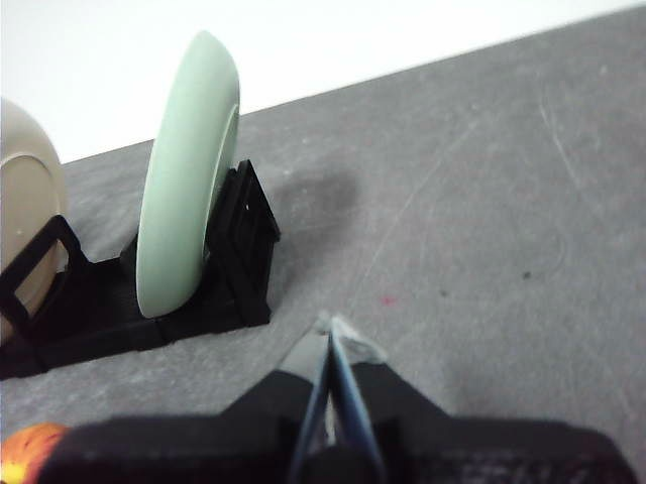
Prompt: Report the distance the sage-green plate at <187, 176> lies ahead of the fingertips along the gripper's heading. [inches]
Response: 4.6 inches

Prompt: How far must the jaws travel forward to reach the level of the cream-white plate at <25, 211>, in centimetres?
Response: 21.6 centimetres

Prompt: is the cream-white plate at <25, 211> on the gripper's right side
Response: no

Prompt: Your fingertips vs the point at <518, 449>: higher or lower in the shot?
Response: higher

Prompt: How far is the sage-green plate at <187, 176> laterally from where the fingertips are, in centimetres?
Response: 7.4 centimetres to the left

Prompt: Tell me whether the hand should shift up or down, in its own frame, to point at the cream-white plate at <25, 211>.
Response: down

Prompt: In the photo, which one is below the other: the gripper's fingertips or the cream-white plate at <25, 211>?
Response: the gripper's fingertips

